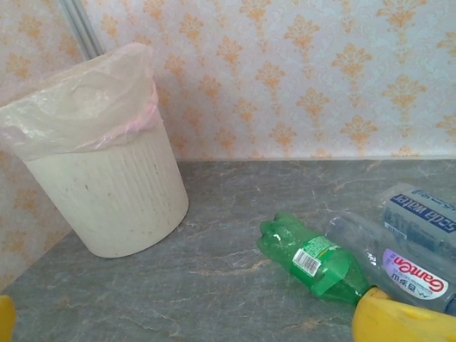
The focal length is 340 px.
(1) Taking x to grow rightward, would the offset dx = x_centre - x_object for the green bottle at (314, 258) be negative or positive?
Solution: negative
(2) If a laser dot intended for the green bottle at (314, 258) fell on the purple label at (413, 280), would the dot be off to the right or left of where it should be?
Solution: right
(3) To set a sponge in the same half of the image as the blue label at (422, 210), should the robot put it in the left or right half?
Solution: right
